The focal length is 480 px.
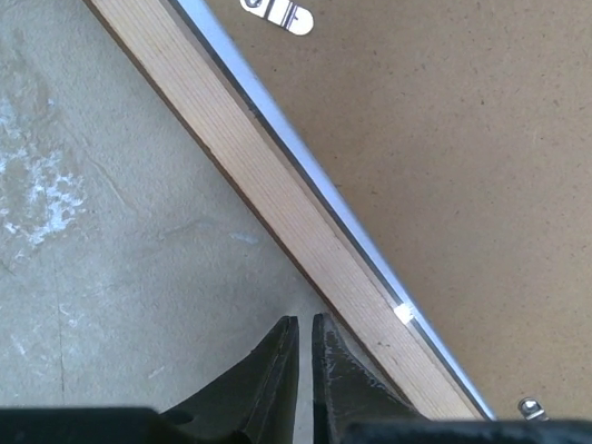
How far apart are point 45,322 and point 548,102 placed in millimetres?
177

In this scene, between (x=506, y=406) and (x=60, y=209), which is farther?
(x=506, y=406)

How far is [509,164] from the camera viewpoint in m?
0.160

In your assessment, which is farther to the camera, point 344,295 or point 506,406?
point 506,406

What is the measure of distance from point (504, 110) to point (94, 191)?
0.443 ft

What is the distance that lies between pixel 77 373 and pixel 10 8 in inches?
4.34

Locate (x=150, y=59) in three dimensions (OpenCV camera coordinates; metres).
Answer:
(-0.039, -0.044, 0.136)

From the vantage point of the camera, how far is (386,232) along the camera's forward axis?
0.534 feet

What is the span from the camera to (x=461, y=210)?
162 mm

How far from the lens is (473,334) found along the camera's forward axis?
0.172 metres

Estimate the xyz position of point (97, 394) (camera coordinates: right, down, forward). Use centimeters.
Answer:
(-6.3, 5.5, 15.5)

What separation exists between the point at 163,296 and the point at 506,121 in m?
0.128

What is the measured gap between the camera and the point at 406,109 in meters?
0.155

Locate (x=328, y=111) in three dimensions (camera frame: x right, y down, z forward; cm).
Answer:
(1.1, -3.5, 15.4)

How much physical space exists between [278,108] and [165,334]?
0.082 meters

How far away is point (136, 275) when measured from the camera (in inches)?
6.15

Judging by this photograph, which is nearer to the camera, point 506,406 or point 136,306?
point 136,306

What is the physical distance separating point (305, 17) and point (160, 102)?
5.2 cm

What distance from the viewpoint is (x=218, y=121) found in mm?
139

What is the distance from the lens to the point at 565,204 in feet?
0.533

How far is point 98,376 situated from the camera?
0.155 metres
